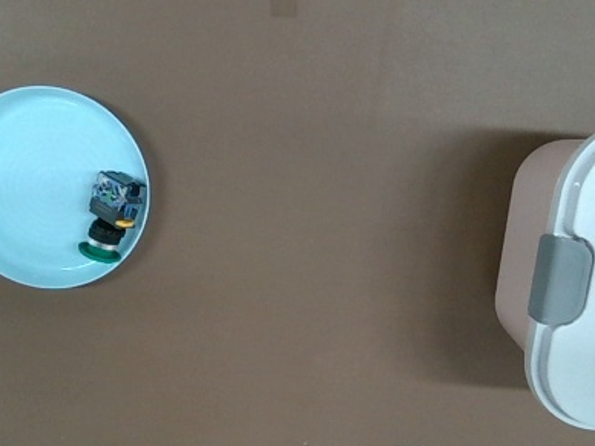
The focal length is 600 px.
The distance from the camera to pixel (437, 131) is 21.9 inches.
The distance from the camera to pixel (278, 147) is 21.6 inches.
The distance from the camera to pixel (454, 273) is 23.1 inches.
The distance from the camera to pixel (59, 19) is 20.1 inches.
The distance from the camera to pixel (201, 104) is 21.1 inches.
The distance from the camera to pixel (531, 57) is 21.7 inches.
